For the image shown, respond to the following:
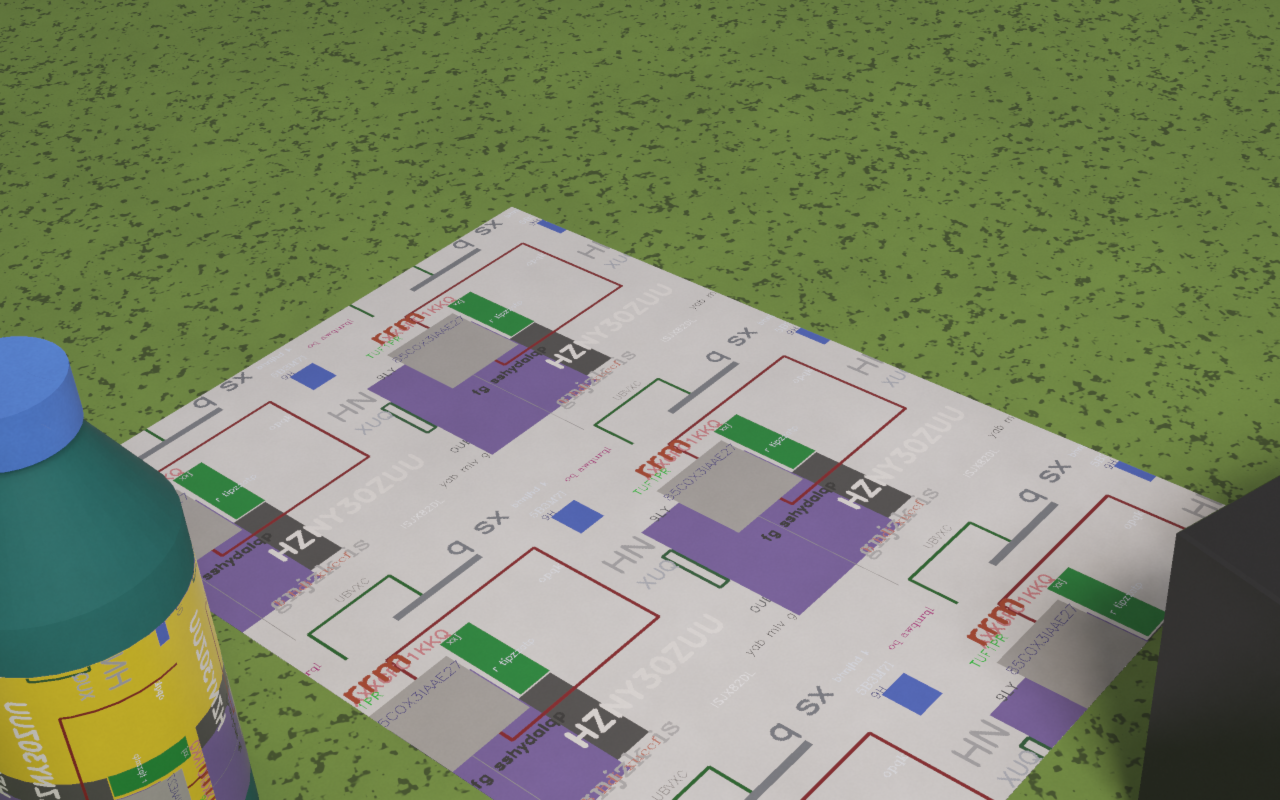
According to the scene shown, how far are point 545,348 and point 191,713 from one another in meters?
0.23

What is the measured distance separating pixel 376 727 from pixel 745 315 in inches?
8.27

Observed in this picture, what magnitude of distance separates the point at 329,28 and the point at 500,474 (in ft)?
1.10

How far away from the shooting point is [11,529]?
1.272 feet

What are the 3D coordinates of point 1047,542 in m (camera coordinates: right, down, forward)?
(0.116, 0.040, 0.537)

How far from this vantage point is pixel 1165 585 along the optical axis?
0.52 m

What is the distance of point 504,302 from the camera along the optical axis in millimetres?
653

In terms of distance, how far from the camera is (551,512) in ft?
1.84

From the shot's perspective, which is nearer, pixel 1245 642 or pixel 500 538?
pixel 1245 642

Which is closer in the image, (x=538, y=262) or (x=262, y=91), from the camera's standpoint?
(x=538, y=262)

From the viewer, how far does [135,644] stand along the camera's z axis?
1.327ft

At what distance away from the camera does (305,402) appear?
0.61 meters

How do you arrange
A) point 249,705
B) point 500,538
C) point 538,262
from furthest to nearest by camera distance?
1. point 538,262
2. point 500,538
3. point 249,705

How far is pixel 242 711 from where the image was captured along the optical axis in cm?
50.3

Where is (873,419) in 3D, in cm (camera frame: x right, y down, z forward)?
(7.2, 0.6, 58.8)

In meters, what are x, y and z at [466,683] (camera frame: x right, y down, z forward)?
(-0.046, 0.076, 0.506)

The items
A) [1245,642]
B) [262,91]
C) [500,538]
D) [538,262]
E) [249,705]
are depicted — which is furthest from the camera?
[262,91]

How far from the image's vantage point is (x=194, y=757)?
17.01 inches

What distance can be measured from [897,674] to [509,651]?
10.5 cm

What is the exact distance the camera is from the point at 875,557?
53.7 centimetres

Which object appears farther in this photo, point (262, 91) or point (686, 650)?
point (262, 91)

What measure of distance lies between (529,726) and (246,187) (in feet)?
1.03

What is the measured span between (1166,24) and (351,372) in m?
0.39
